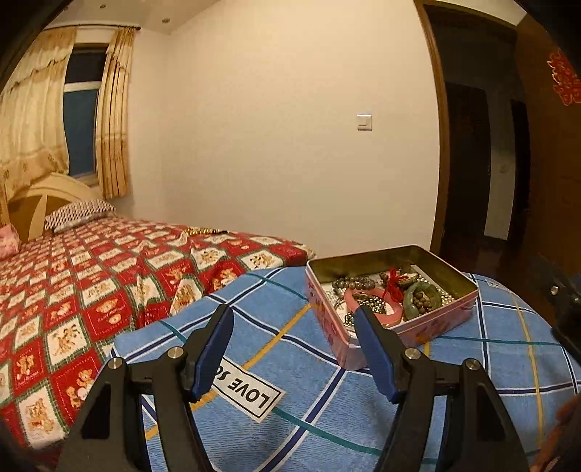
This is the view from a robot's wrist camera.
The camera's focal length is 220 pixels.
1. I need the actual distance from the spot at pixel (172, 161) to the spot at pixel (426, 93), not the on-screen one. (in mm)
About 2110 mm
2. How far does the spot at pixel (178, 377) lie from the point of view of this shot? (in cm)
About 6.0 cm
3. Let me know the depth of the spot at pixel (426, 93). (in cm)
About 84.6 cm
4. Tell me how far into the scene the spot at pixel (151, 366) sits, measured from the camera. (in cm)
About 6.6 cm
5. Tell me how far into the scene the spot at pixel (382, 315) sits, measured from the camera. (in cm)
About 23.1 cm
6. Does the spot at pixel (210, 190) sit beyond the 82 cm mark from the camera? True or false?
True
